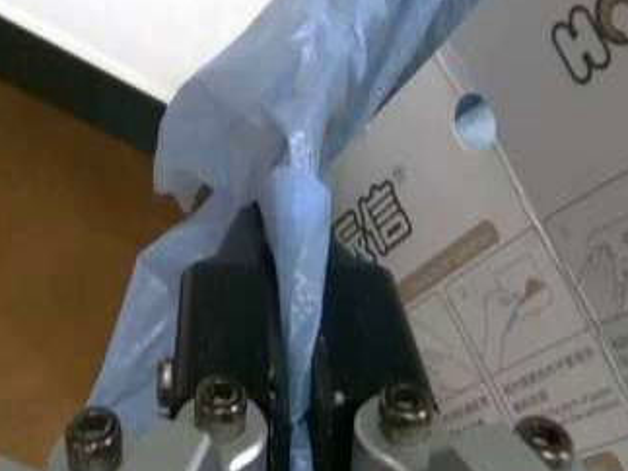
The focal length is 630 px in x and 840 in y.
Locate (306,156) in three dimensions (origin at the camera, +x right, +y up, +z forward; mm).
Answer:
(-2, 11, 122)

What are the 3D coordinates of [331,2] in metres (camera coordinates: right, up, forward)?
(0.004, 0.039, 0.144)

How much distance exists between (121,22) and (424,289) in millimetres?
138

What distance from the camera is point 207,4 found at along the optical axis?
0.821 feet

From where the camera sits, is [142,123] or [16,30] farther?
[142,123]

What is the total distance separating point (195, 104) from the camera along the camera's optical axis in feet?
0.48

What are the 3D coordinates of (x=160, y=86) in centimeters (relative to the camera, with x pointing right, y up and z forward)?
(-5.7, 4.1, 22.9)

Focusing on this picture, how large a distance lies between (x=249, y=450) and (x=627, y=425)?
8.5cm

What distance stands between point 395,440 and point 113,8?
17.8cm

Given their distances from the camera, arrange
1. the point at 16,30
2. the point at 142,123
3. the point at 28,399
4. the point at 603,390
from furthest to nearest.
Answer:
1. the point at 28,399
2. the point at 142,123
3. the point at 16,30
4. the point at 603,390

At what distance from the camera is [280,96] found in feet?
0.43

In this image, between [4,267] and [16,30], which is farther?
[4,267]

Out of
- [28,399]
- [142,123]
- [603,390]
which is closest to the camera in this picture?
[603,390]

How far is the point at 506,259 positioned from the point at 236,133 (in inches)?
2.40

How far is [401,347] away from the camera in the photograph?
0.357 feet

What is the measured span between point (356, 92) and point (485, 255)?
0.04 meters

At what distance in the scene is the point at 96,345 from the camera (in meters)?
0.99

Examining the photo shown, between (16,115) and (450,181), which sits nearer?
(450,181)

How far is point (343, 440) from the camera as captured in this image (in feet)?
0.33

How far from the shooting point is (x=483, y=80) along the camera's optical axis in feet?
0.43

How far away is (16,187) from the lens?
3.282 ft

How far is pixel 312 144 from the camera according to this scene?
125 millimetres
